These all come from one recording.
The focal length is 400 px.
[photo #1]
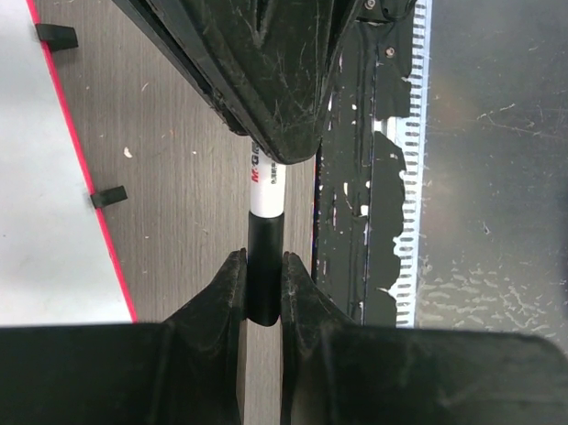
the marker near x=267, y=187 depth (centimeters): 11.3
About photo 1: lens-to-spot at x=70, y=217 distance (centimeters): 32.0
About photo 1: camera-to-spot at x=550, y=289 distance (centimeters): 54.0
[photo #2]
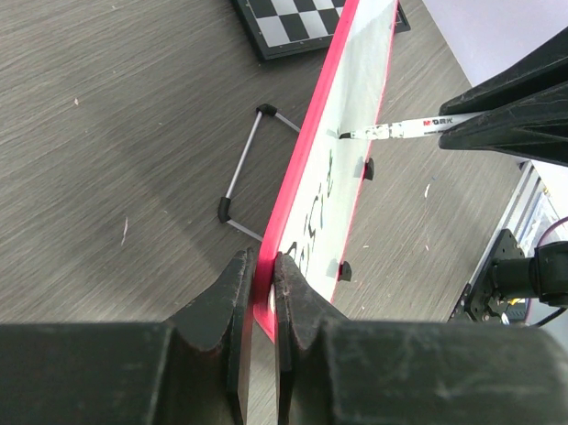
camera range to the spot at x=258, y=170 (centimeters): 43.9
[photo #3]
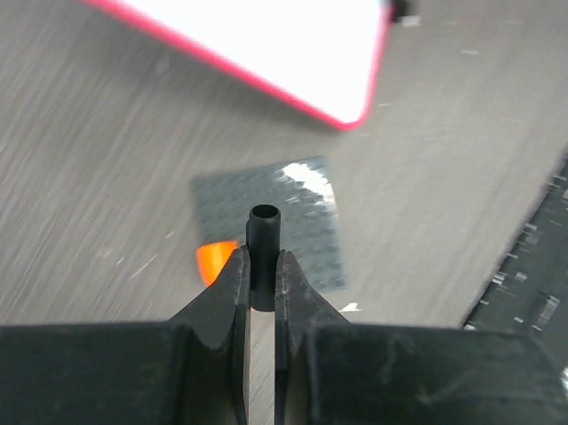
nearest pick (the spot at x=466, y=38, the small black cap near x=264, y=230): small black cap near x=264, y=230
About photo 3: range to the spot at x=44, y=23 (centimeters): 37.5
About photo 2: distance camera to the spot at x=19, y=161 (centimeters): 30.7
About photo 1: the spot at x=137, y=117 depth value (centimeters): 37.1
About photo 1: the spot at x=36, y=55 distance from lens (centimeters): 31.0
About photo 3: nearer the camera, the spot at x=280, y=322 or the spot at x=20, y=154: spot at x=280, y=322
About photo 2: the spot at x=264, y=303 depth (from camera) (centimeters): 13.2
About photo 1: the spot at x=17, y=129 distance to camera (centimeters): 28.9
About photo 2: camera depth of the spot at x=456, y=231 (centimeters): 63.6
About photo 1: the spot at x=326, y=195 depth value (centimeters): 43.6
